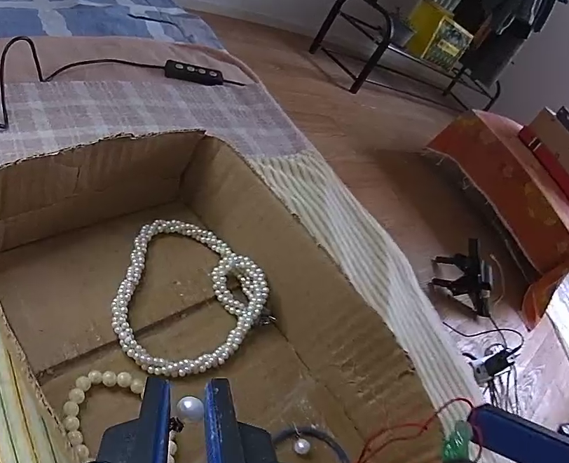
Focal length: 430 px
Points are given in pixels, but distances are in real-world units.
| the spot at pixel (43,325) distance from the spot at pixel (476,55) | 100 inches |
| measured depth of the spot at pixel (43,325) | 8 inches |
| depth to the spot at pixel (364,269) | 15 inches |
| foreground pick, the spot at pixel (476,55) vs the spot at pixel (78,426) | the spot at pixel (78,426) |
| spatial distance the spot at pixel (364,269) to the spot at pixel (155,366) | 8 inches |
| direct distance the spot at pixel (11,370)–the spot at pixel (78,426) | 2 inches |
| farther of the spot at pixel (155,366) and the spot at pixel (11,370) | the spot at pixel (155,366) |
